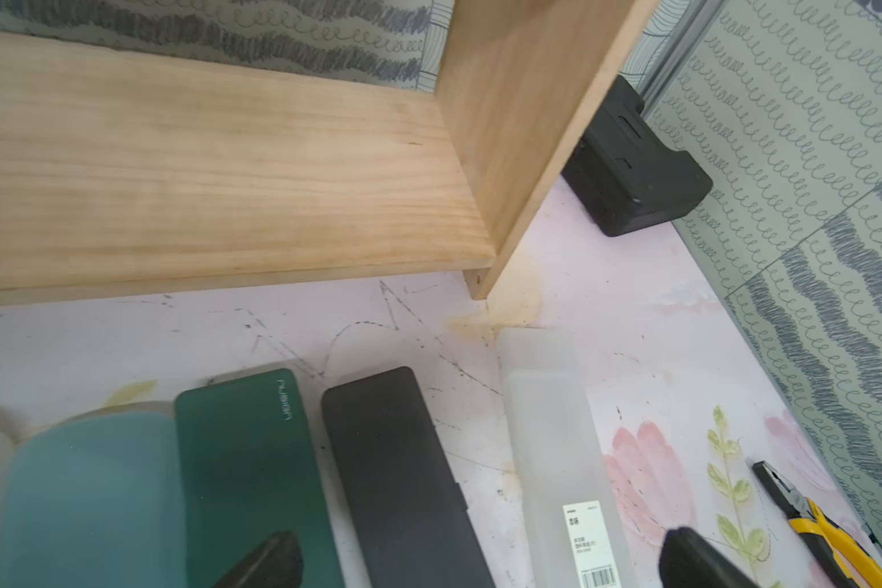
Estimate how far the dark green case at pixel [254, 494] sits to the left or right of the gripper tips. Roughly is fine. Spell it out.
Five inches left
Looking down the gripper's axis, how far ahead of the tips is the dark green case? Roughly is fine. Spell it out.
Four inches
